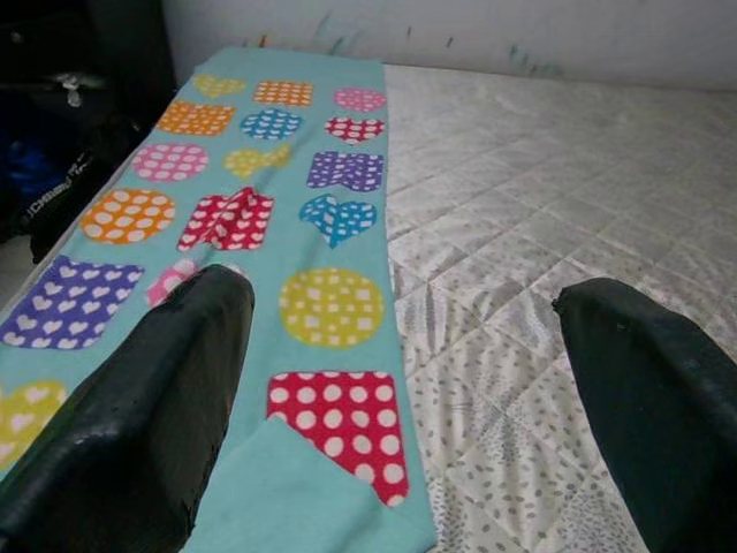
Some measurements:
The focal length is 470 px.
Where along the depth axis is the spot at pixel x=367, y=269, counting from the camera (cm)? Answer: 65.3cm
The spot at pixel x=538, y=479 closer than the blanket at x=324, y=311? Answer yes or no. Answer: yes
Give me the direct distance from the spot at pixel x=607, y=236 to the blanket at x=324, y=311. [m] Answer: 0.488m
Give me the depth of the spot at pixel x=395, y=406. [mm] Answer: 491mm
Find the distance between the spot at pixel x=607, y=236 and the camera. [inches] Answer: 29.9in
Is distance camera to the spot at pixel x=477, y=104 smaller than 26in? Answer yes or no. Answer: no
